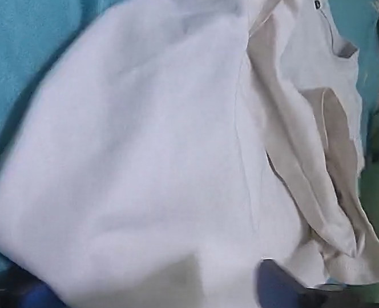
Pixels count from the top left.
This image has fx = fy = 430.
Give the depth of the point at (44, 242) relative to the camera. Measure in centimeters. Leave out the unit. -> 13.0
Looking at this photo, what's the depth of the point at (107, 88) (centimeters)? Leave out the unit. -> 15.8
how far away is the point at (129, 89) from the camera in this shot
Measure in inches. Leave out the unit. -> 6.4
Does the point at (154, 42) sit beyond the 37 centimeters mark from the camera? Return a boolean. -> false
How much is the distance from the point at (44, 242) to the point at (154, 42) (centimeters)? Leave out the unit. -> 9.9
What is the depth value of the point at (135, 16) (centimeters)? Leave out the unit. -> 18.2
